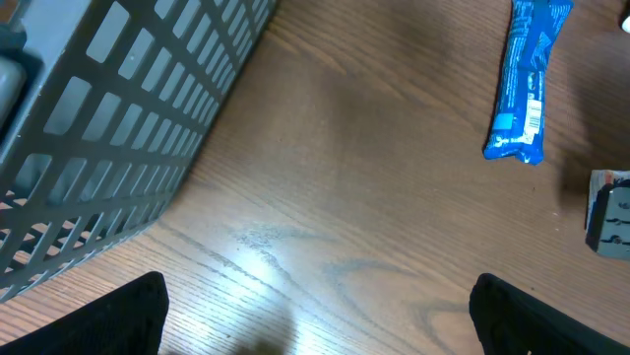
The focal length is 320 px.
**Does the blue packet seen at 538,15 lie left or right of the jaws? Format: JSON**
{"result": "right"}

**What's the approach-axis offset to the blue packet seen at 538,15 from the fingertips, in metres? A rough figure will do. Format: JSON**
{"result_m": 0.33}

